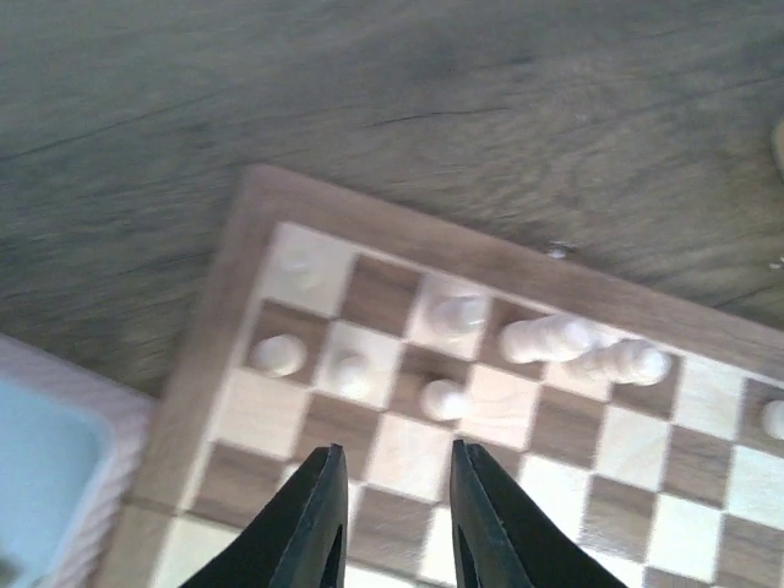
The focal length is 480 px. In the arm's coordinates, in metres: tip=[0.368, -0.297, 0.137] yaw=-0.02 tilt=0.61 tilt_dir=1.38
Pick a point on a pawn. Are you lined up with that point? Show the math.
Pawn: pixel (442, 401)
Going straight down, the gripper lands at: (371, 425)
Offset right in the image ≈ 0.030 m
Offset up in the image ≈ 0.010 m
Image right, in the arm's axes = (cos(yaw), sin(yaw)) = (cos(-0.02), sin(-0.02)) = (1.000, -0.020)
Image up, in the arm's axes = (-sin(yaw), cos(yaw)) = (0.020, 1.000)
Move = offset right × image right + offset up × image up = 0.030 × (1.000, -0.020) + 0.010 × (0.020, 1.000) = (0.030, 0.009) m
Target = tip + move = (0.368, -0.297) + (0.030, 0.009) = (0.398, -0.288) m
Distance to move = √(0.030² + 0.009²) = 0.031 m
Lined up (within 0.02 m)? 0.031 ≥ 0.02, so no
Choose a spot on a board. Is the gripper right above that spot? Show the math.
Board: pixel (659, 477)
Going straight down, the gripper lands at: (371, 425)
Offset right in the image ≈ 0.124 m
Offset up in the image ≈ -0.025 m
Image right, in the arm's axes = (cos(yaw), sin(yaw)) = (cos(-0.02), sin(-0.02)) = (1.000, -0.020)
Image up, in the arm's axes = (-sin(yaw), cos(yaw)) = (0.020, 1.000)
Move = offset right × image right + offset up × image up = 0.124 × (1.000, -0.020) + (-0.025) × (0.020, 1.000) = (0.123, -0.027) m
Target = tip + move = (0.368, -0.297) + (0.123, -0.027) = (0.491, -0.324) m
Distance to move = √(0.123² + (-0.027)²) = 0.126 m
Lined up (within 0.02 m)? 0.126 ≥ 0.02, so no
